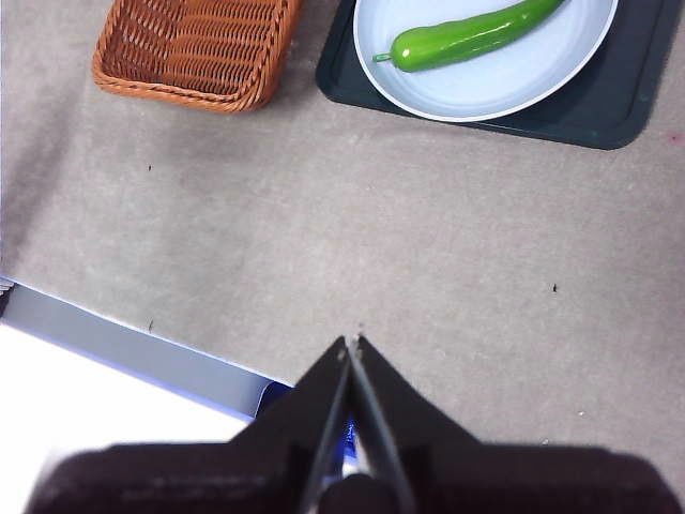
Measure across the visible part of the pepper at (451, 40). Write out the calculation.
True size ≈ 13.7 cm
Opposite edges: (374, 60), (548, 17)
Apparent size = √((548 − 374)² + (60 − 17)²) = 179 px
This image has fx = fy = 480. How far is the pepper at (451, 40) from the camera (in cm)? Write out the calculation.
Depth = focal length × true size / apparent size = 480 × 13.7 / 179 = 36.7 cm
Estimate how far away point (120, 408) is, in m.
0.45
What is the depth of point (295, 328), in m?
0.40
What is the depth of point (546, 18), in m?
0.38
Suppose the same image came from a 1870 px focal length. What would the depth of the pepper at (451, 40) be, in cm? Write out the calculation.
Depth = focal length × true size / apparent size = 1870 × 13.7 / 179 = 143.1 cm
